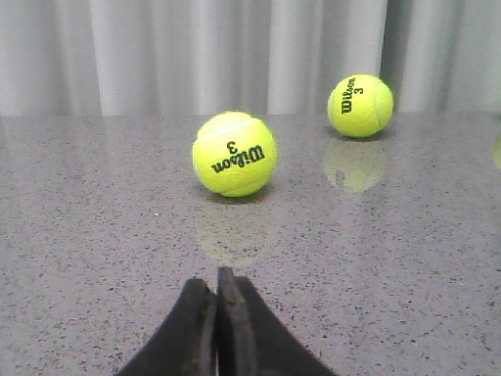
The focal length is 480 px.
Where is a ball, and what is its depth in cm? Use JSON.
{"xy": [361, 104], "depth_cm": 49.2}
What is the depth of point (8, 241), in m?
0.328
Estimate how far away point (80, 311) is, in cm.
25.3
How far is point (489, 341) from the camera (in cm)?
22.5
